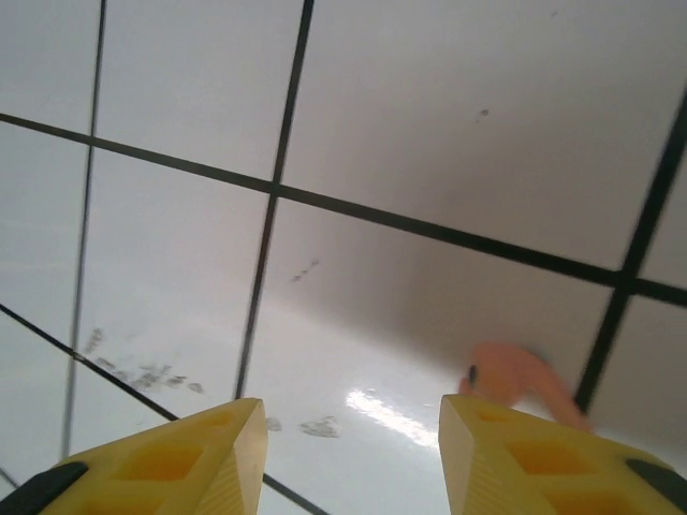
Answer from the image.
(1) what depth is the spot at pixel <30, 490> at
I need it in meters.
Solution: 0.058 m.
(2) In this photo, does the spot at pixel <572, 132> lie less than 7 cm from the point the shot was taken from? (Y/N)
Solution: N.
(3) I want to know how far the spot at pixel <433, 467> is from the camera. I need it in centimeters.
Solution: 12.0 cm.
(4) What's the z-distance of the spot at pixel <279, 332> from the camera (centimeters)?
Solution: 14.1 cm.
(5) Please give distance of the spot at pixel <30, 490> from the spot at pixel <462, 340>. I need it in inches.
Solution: 3.7 in.
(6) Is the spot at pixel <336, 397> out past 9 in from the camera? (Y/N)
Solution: N.
